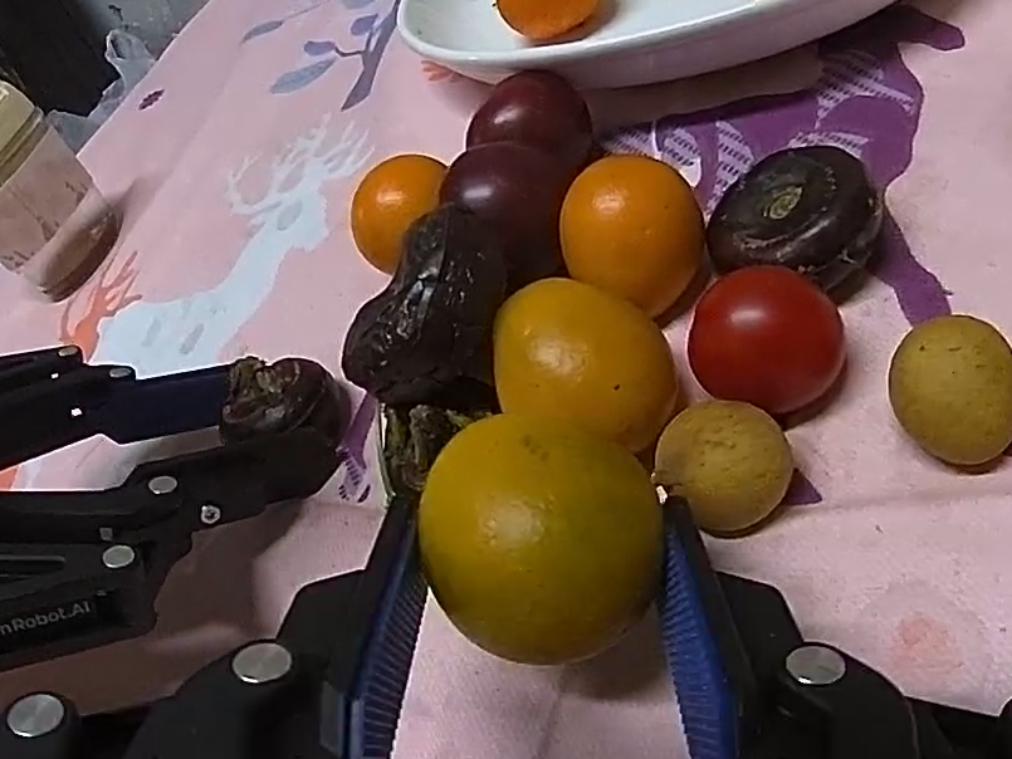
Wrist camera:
**Trimming the image from the bottom edge upward, which of the red tomato @ (764, 339) or the lidded jar @ (15, 204) stays visible longer?**
the lidded jar

**Tapping the lidded jar @ (15, 204) on its right edge sends it which way, toward the centre or away from the centre of the image?**
away from the centre

**In the camera image, which way does the gripper travel when it goes straight from the yellow-orange fruit @ (541, 554) over to the red tomato @ (764, 339): right or left?**
right

**Seen from the camera, does reaching the lidded jar @ (15, 204) from its right put the hand between the yellow-orange fruit @ (541, 554) and the lidded jar @ (15, 204)?**
yes

**If the two objects were slid sideways until they lined up along the camera's line of sight, which would block the other from view, the yellow-orange fruit @ (541, 554) or the lidded jar @ (15, 204)?**
the yellow-orange fruit

**Scanning upward from the bottom edge of the image, which of the lidded jar @ (15, 204) or the red tomato @ (764, 339) do you hit last?**
the lidded jar

